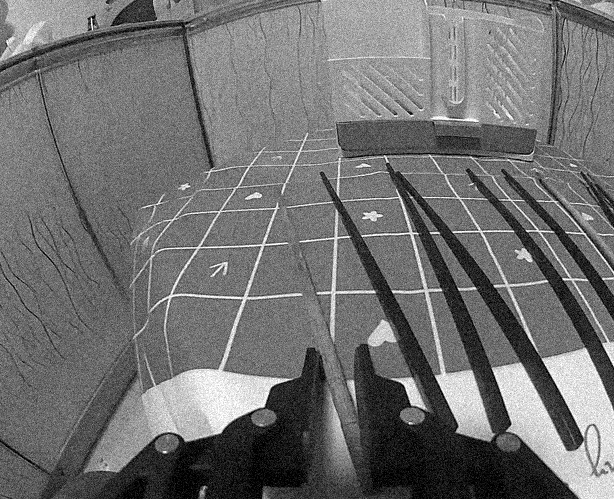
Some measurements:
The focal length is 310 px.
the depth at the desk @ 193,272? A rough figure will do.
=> 19 cm.
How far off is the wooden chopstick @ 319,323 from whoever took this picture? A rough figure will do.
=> 14 cm.
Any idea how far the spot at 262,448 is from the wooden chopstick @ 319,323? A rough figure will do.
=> 8 cm.
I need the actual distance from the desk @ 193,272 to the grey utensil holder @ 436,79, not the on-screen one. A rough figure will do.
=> 29 cm.
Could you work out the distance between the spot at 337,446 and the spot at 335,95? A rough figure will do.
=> 30 cm.
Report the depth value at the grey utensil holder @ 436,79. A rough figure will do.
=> 27 cm.
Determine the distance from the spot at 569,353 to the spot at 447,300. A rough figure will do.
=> 7 cm.
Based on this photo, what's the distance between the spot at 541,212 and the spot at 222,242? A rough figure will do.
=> 25 cm.
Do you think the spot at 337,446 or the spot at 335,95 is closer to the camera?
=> The spot at 337,446.
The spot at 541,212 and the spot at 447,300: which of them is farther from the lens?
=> The spot at 541,212.
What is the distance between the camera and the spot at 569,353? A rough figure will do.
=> 10 cm.
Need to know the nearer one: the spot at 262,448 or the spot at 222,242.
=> The spot at 262,448.
